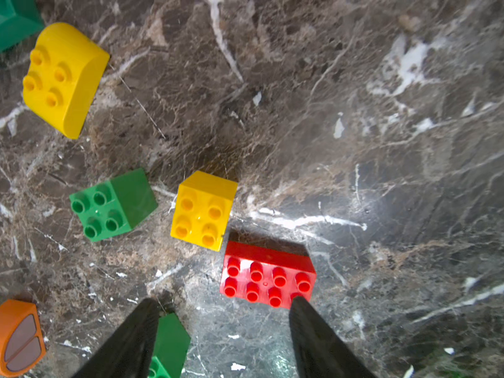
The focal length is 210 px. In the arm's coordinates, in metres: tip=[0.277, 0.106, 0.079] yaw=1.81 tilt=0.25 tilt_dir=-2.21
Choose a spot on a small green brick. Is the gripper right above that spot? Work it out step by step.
Small green brick: pixel (173, 340)
Spot straight below the gripper: (240, 232)
Offset right in the picture ≈ -0.053 m
Offset up in the picture ≈ -0.090 m
Picture right, in the arm's axes = (cos(yaw), sin(yaw)) = (cos(1.81), sin(1.81)) = (-0.237, 0.972)
Picture up, in the arm's axes = (-sin(yaw), cos(yaw)) = (-0.972, -0.237)
Move = offset right × picture right + offset up × picture up = -0.053 × (-0.237, 0.972) + (-0.090) × (-0.972, -0.237) = (0.100, -0.030) m
Goal = tip + move = (0.277, 0.106) + (0.100, -0.030) = (0.377, 0.076) m
Length of the move = √(0.100² + (-0.030)²) = 0.104 m
Lined up (within 0.02 m)? 0.104 ≥ 0.02, so no
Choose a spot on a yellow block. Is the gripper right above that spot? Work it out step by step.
Yellow block: pixel (68, 62)
Spot straight below the gripper: (240, 232)
Offset right in the picture ≈ -0.107 m
Offset up in the picture ≈ 0.107 m
Picture right, in the arm's axes = (cos(yaw), sin(yaw)) = (cos(1.81), sin(1.81)) = (-0.237, 0.972)
Picture up, in the arm's axes = (-sin(yaw), cos(yaw)) = (-0.972, -0.237)
Move = offset right × picture right + offset up × picture up = -0.107 × (-0.237, 0.972) + 0.107 × (-0.972, -0.237) = (-0.079, -0.129) m
Goal = tip + move = (0.277, 0.106) + (-0.079, -0.129) = (0.198, -0.023) m
Length of the move = √((-0.079)² + (-0.129)²) = 0.151 m
Lined up (within 0.02 m)? 0.151 ≥ 0.02, so no
